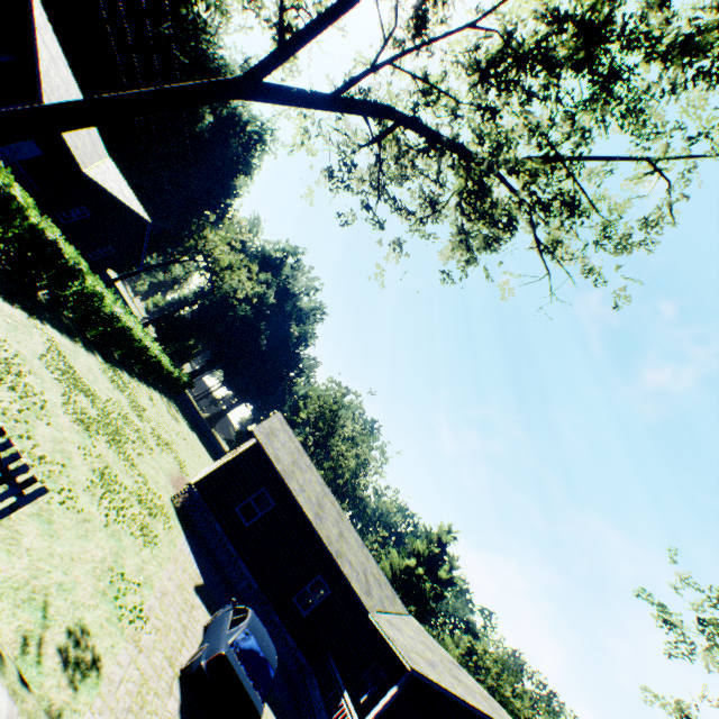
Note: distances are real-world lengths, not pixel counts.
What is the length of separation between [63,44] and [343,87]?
57701mm

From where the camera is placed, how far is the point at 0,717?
398 centimetres

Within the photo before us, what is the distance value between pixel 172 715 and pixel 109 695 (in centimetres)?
198

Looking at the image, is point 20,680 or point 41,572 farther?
point 41,572

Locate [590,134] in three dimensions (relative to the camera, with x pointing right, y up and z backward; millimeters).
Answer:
(6422, 6266, -10000)

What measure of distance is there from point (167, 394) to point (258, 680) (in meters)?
39.3

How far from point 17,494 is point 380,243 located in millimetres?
15220

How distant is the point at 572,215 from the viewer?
40.5 feet

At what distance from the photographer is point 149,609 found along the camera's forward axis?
28.4ft

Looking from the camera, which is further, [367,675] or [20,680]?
[367,675]

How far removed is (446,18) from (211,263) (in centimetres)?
5437

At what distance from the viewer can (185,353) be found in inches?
1934

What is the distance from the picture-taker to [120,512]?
10391 mm

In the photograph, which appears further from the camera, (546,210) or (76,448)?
(546,210)

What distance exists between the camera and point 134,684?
6520 millimetres

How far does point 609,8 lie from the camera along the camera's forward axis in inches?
360

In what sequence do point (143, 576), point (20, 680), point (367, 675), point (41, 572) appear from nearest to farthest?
point (20, 680) < point (41, 572) < point (143, 576) < point (367, 675)

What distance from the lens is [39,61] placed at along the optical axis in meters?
15.7

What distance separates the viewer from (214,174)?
5600 cm

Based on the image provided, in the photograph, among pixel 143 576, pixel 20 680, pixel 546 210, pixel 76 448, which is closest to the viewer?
pixel 20 680

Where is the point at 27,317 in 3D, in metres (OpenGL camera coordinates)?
(-11.87, 1.51, -12.86)

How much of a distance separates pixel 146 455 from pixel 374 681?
79.0 ft

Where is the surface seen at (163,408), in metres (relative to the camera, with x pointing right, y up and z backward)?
(-17.26, -4.30, -31.66)
